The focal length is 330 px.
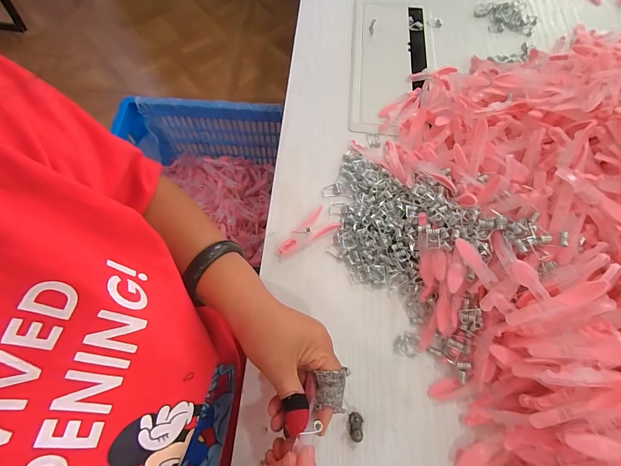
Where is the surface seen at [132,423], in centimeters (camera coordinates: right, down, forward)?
(-12.7, 13.6, 23.6)

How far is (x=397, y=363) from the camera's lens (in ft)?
1.13

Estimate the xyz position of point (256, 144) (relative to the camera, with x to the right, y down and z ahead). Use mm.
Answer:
(-170, -281, 1048)

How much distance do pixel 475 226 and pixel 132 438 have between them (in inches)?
13.92

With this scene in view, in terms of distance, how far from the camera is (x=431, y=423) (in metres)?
0.32

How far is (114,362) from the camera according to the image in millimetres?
228

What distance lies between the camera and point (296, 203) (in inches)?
16.53

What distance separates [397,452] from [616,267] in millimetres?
250

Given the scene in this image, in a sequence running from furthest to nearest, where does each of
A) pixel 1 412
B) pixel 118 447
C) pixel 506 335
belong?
pixel 506 335 → pixel 118 447 → pixel 1 412

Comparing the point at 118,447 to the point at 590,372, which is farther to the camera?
the point at 590,372

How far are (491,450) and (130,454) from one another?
0.988 ft

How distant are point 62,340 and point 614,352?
406 millimetres

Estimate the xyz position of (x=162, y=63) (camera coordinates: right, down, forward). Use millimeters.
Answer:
(-677, -774, 1512)

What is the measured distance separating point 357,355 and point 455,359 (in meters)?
0.10

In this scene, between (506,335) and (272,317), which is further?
(506,335)

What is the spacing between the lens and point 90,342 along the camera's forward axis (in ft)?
0.71

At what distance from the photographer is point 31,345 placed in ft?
0.63

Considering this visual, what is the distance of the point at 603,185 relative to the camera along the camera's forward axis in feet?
1.06

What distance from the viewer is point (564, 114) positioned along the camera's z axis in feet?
1.31

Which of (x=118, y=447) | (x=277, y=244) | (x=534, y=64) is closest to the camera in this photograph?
(x=118, y=447)

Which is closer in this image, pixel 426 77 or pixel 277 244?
pixel 277 244

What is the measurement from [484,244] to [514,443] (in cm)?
18.2

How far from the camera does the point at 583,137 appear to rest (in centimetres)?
34.7
